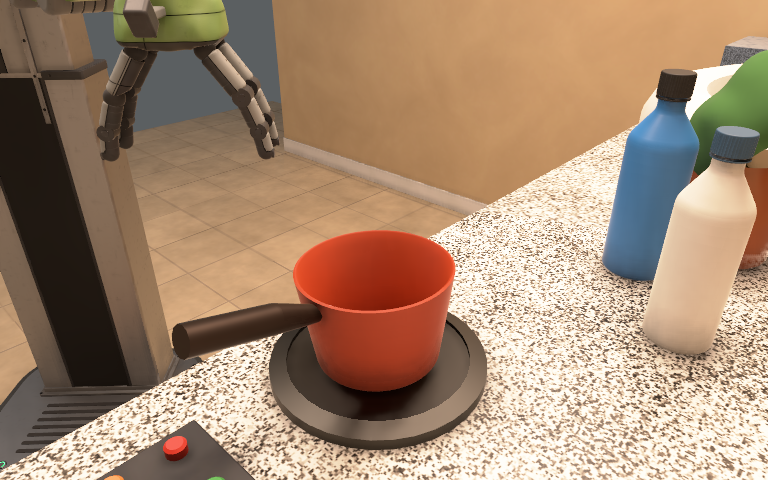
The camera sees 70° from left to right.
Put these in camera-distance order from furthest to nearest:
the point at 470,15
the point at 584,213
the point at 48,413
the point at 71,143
the point at 470,15, the point at 48,413, the point at 71,143, the point at 584,213

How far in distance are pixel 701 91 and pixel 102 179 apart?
1120 mm

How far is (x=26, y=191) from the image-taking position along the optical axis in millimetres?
1082

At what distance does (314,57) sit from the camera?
10.364ft

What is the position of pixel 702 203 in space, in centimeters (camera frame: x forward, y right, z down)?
(44.2, 25.5, -2.9)

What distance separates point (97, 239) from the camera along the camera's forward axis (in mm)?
1137

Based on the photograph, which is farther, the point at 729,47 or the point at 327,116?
the point at 327,116

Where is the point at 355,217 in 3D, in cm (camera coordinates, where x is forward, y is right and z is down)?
(276.0, -14.3, -11.3)

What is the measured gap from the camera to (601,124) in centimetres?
215.6

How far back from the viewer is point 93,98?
1.024 meters

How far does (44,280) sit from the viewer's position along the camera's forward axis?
117.8 centimetres

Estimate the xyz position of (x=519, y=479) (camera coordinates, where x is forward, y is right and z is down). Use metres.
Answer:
(0.384, 0.094, 0.167)

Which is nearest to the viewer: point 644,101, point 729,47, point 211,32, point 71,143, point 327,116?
point 211,32

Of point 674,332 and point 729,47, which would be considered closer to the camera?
point 674,332

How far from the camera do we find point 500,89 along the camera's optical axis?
2.407 meters

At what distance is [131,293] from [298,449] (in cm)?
93.2

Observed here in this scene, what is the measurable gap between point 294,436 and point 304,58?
10.096ft

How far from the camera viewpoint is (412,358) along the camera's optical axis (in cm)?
42.4

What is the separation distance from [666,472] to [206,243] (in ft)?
7.765

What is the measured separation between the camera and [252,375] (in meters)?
0.479

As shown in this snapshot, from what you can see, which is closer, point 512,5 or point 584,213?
point 584,213

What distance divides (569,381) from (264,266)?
78.15 inches

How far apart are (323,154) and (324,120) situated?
0.214 metres
